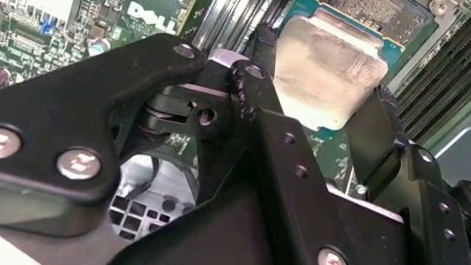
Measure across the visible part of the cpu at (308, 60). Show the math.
Physical span ≈ 4.1 cm
Endpoints: (276, 42), (369, 94)
Apparent span = sqrt((369 - 276)^2 + (94 - 42)^2) = 107 px
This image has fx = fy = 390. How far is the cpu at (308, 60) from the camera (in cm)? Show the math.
Distance = focal length * physical span / apparent span = 390 * 4.1 / 107 = 14.9 cm
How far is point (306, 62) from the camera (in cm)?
14.2
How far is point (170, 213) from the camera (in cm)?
30.4
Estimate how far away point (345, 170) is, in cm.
27.0
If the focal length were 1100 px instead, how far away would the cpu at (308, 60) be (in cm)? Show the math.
Distance = focal length * physical span / apparent span = 1100 * 4.1 / 107 = 42.1 cm
